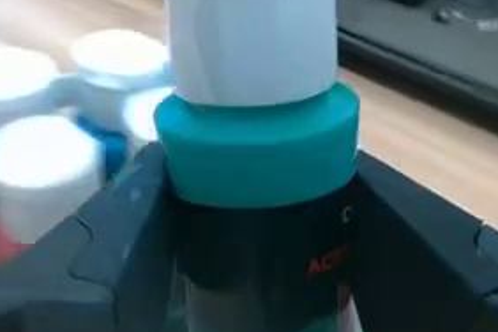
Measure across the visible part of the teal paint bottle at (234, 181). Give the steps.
Real size ≈ 2.8 cm
Edge pixels: (170, 181), (350, 181)
Apparent size = 350 - 170 = 180 px
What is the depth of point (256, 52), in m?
0.08
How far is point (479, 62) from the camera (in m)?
2.02
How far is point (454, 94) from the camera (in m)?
0.34
